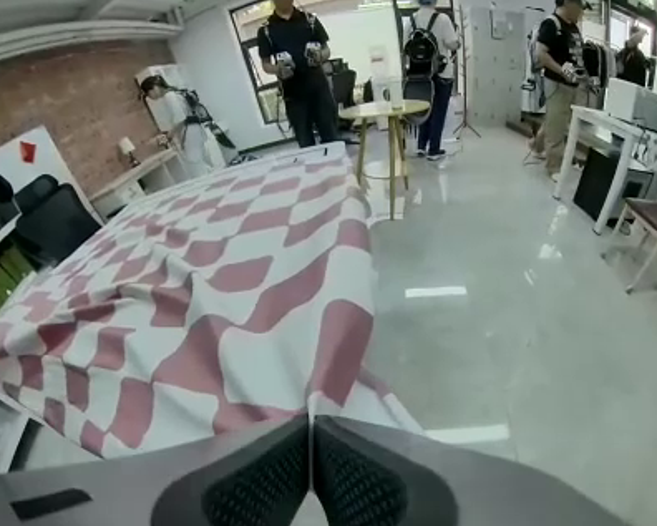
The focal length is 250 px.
The spot at 226,189 has a depth from the camera of 64 centimetres.
The depth of the spot at 407,259 is 174 centimetres.
The spot at 125,121 lies at roughly 303 centimetres from the camera.
The spot at 417,248 lies at roughly 182 centimetres from the camera.
In this image, the depth of the spot at 168,208 is roughly 66 centimetres.
Along the camera's viewing axis, the spot at 496,100 is 400 centimetres out.
The distance from the camera to the spot at 432,347 comes out to 121 centimetres.
